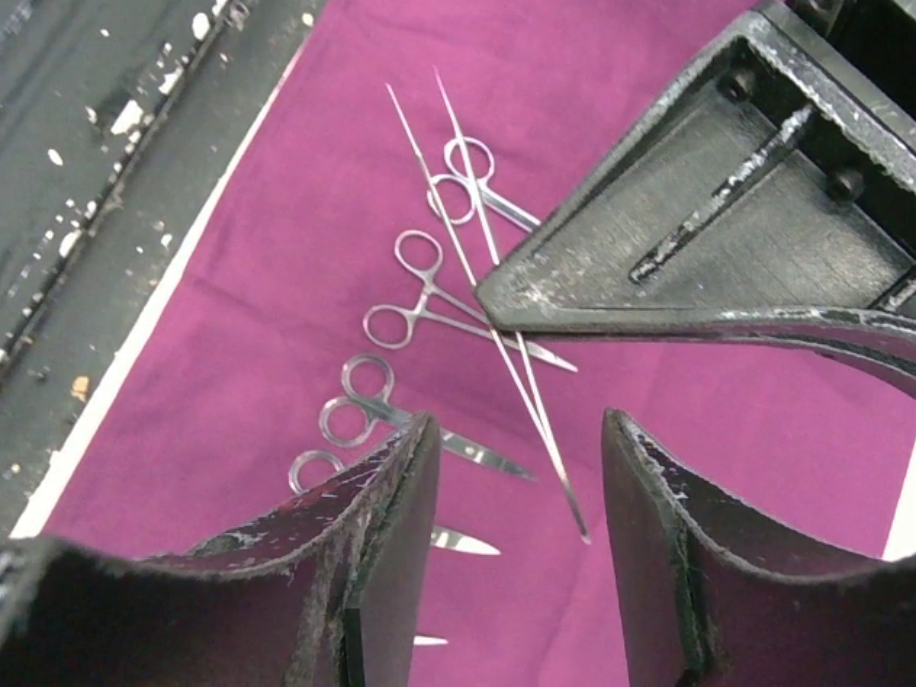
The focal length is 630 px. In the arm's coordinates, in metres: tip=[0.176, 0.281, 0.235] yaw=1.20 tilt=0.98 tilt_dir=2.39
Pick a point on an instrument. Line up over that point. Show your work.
Instrument: pixel (426, 273)
Going straight down, the gripper lands at: (329, 382)
Gap right in the image ≈ 0.053 m
Gap up in the image ≈ 0.062 m
Image right, in the arm's axes = (cos(yaw), sin(yaw)) = (cos(1.20), sin(1.20)) = (0.362, 0.932)
Image up, in the arm's axes = (-sin(yaw), cos(yaw)) = (-0.932, 0.362)
Move = gap right · image right + gap up · image up = 0.053 · (0.362, 0.932) + 0.062 · (-0.932, 0.362) = (-0.039, 0.072) m
Target = tip + move = (0.176, 0.281) + (-0.039, 0.072) = (0.137, 0.353) m
Distance to move = √((-0.039)² + 0.072²) = 0.082 m
Lined up already (within 0.02 m)? 0.082 ≥ 0.02, so no
